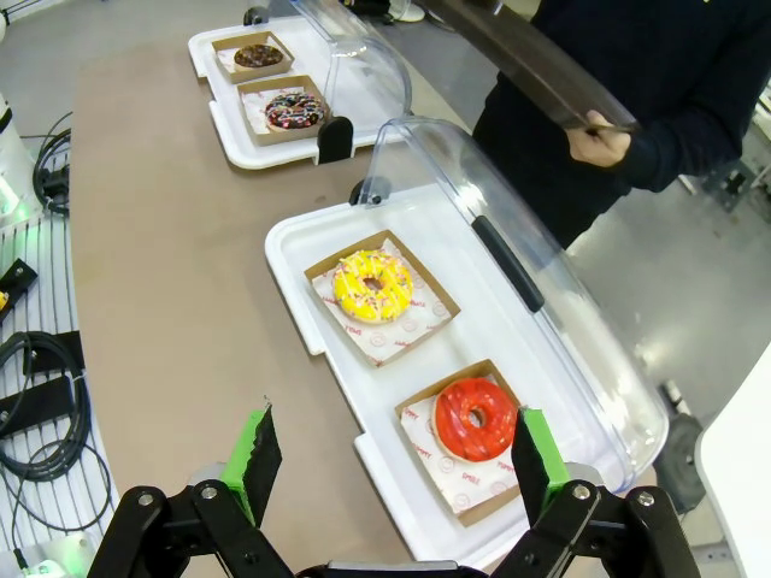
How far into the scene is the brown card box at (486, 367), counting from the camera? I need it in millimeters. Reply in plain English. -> The brown card box at (486, 367) has a depth from the camera of 481 mm.
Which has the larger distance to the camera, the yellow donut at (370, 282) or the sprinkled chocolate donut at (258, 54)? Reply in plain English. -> Of the yellow donut at (370, 282) and the sprinkled chocolate donut at (258, 54), the camera is farther from the sprinkled chocolate donut.
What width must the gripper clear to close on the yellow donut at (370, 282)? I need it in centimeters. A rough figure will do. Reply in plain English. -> To fit around the yellow donut at (370, 282), the fingers should spread 9 cm.
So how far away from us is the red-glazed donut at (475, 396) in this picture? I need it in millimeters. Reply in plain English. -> Seen from the camera, the red-glazed donut at (475, 396) lies at a depth of 453 mm.
